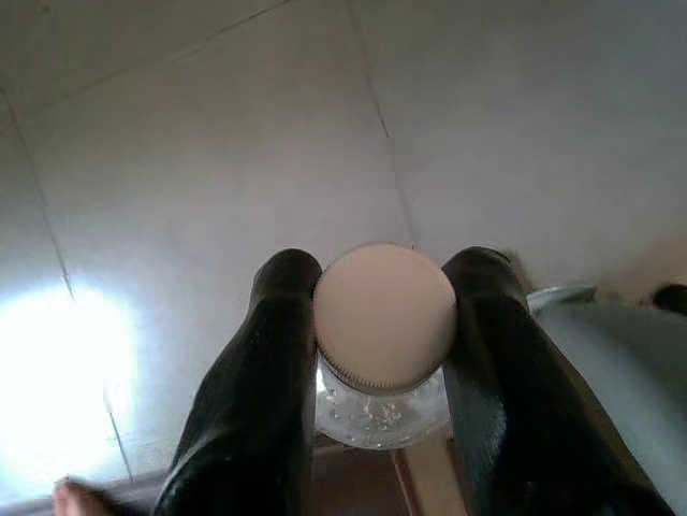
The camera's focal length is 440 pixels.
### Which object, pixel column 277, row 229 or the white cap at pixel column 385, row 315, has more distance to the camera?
Pixel column 277, row 229.

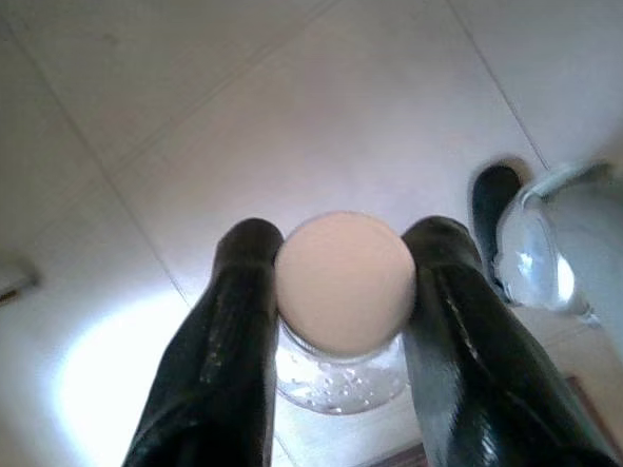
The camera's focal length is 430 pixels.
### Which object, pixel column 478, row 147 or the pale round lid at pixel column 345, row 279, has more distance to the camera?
Pixel column 478, row 147.

